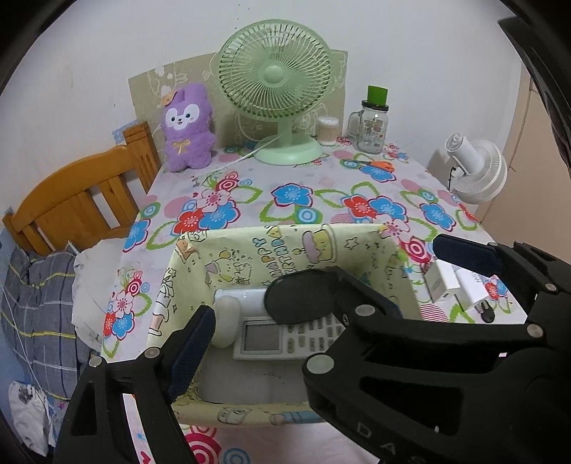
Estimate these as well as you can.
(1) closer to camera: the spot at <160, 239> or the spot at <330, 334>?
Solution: Going with the spot at <330, 334>.
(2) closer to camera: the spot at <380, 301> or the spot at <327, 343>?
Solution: Going with the spot at <380, 301>.
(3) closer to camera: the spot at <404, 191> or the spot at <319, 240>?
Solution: Going with the spot at <319, 240>.
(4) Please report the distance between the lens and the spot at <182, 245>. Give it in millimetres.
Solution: Close to 183 mm.
